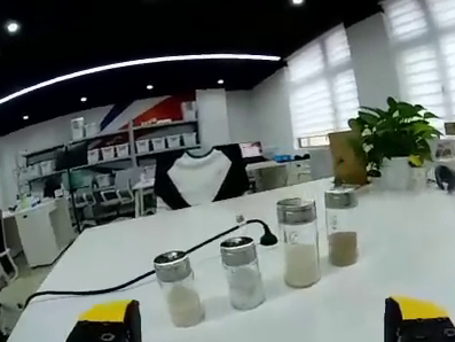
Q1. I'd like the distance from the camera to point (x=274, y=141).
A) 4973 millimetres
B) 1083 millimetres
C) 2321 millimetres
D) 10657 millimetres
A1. A

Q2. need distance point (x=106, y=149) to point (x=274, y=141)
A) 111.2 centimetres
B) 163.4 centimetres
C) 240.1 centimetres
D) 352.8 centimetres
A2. D

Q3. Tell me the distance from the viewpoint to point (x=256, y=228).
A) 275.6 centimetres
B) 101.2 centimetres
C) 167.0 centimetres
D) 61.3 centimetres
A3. D

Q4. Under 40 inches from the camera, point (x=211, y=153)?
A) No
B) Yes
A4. A

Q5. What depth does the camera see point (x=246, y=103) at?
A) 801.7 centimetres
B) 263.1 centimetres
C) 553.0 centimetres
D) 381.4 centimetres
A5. C

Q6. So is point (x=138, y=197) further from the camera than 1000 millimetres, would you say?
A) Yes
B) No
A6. A

